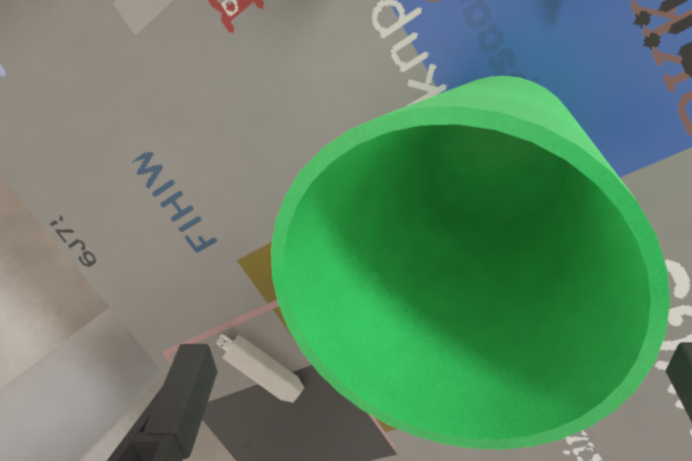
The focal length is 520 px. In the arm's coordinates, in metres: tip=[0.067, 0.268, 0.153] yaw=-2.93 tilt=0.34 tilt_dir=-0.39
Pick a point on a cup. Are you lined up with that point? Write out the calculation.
Cup: pixel (472, 270)
Spot straight below the gripper: (491, 191)
Gap right in the image ≈ -0.001 m
Gap up in the image ≈ -0.014 m
Image right, in the arm's axes = (cos(yaw), sin(yaw)) = (cos(-2.93), sin(-2.93)) = (-0.978, -0.210)
Image up, in the arm's axes = (-sin(yaw), cos(yaw)) = (0.210, -0.978)
Move = gap right × image right + gap up × image up = -0.001 × (-0.978, -0.210) + (-0.014) × (0.210, -0.978) = (-0.002, 0.014) m
Target = tip + move = (0.067, 0.268) + (-0.002, 0.014) = (0.065, 0.282) m
Length of the move = √((-0.002)² + 0.014²) = 0.014 m
Lined up (within 0.02 m)? 0.014 < 0.02, so yes
